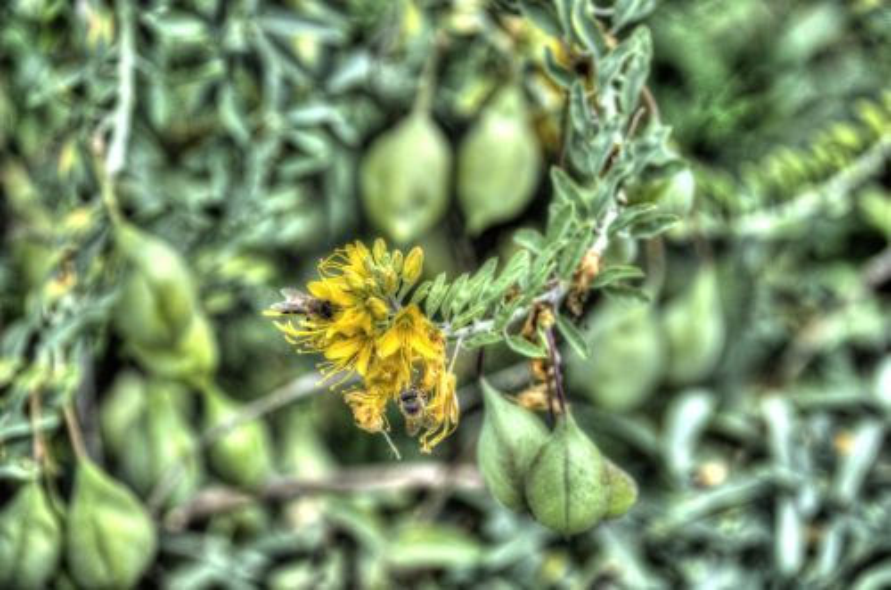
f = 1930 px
how about point 847,18, is it farther than 36 centimetres from the camera yes
Which is closer to the camera if you compare point 594,207 and point 389,41? point 594,207
How much distance separates the camera from the green seed pod at 498,163 (cm)? 52.1
